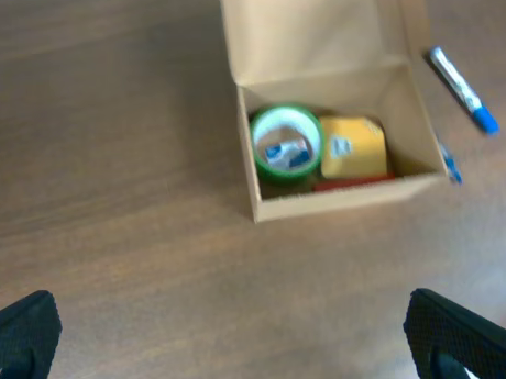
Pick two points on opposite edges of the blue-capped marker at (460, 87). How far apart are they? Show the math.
Actual size ≈ 13.8 cm
Endpoints: (432, 50), (494, 132)
Size in pixels = √((494 - 432)² + (132 - 50)²) = 103 px
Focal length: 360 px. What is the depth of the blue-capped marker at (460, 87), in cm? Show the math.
Distance = focal length × actual size / size in pixels = 360 × 13.8 / 103 = 48.2 cm
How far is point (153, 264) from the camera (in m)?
0.430
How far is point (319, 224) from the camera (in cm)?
43.8
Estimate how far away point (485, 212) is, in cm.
43.5
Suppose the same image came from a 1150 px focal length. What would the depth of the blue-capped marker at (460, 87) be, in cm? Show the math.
Distance = focal length × actual size / size in pixels = 1150 × 13.8 / 103 = 154.1 cm
